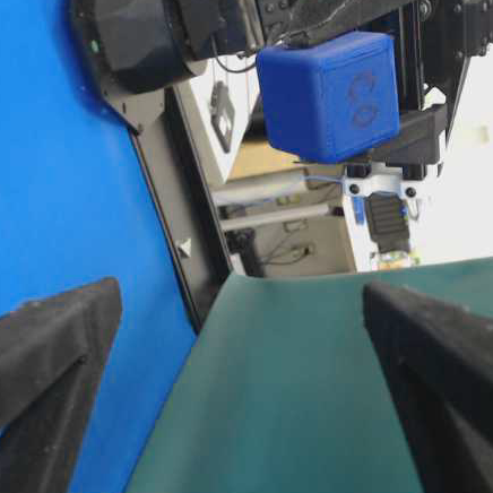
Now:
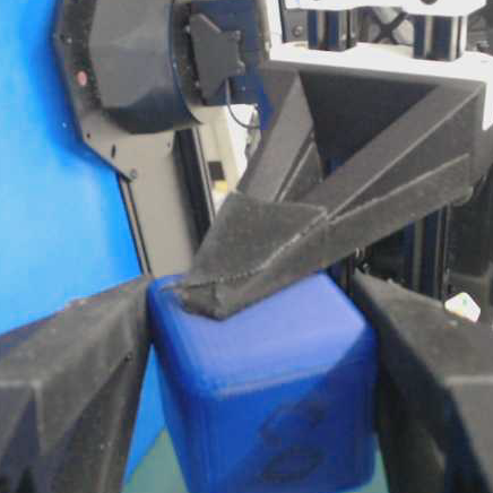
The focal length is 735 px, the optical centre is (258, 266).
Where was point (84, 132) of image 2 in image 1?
[102, 90]
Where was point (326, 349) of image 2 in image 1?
[375, 41]
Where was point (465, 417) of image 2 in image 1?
on the gripper
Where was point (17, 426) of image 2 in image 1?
on the gripper
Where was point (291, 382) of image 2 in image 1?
[361, 56]
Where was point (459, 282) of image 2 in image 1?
[430, 81]
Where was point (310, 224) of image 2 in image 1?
out of view
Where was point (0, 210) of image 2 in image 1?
[50, 153]
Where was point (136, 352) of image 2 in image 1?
on the gripper
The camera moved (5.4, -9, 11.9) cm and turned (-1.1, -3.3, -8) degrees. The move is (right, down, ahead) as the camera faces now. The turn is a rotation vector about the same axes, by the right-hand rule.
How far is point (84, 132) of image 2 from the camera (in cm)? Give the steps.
In image 1: (102, 90)
Lens distortion: small
Corrected for the turn = (102, 90) rotated by (1.1, 3.3, 8) degrees = (172, 60)
Shift in x = 172 - 84 = 88 px
Pixels from centre = 172 - 258 = -86 px
Depth = (focal length * move right - pixels from centre * move ahead) / shift = (735 * 5.4 - (-86) * 11.9) / 88 = (3969 - (-1023.4)) / 88 = 4992.4 / 88 = 56.7 cm
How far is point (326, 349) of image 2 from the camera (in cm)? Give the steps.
In image 1: (375, 41)
Lens distortion: small
Corrected for the turn = (375, 41) rotated by (1.1, 3.3, 8) degrees = (451, 45)
Shift in y = 45 - 349 = -304 px
Pixels from centre = 45 - 266 = -221 px
Depth = (focal length * move down - pixels from centre * move ahead) / shift = (735 * (-9) - (-221) * 11.9) / (-304) = (-6615 - (-2629.9)) / (-304) = -3985.1 / (-304) = 13.1 cm
